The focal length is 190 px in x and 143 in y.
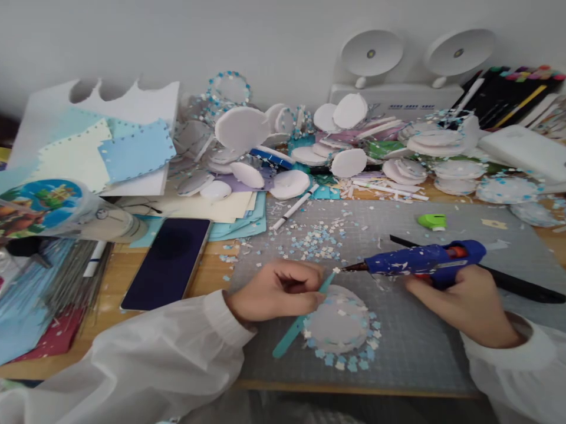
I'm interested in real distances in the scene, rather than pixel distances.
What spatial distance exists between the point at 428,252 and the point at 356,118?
297 millimetres

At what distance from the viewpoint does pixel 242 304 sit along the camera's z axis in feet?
0.60

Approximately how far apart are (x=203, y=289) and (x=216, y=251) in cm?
6.7

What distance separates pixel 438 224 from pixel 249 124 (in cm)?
33.0

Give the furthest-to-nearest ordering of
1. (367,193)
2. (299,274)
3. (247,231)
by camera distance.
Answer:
(367,193) → (247,231) → (299,274)

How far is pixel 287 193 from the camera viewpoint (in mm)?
313

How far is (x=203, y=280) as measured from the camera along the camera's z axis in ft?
0.87

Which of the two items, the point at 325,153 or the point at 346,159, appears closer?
the point at 346,159

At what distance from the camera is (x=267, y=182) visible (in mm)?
344

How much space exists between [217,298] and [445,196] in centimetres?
40.8

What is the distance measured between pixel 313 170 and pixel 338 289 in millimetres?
250

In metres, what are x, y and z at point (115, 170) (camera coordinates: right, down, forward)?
(-0.244, -0.082, 0.291)

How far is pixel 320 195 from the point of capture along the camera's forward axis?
32.7 cm

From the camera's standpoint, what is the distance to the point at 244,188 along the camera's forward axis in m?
0.34

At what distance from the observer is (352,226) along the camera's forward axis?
289mm

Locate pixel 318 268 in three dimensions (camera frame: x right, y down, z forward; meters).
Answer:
(0.039, 0.082, 0.201)

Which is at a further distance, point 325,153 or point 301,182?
point 325,153

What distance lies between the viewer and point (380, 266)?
0.541 feet

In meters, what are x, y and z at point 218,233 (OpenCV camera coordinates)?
(-0.099, 0.043, 0.297)

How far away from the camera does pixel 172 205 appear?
12.82 inches

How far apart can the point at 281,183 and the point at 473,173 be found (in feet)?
0.97

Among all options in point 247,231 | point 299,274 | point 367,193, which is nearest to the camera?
point 299,274
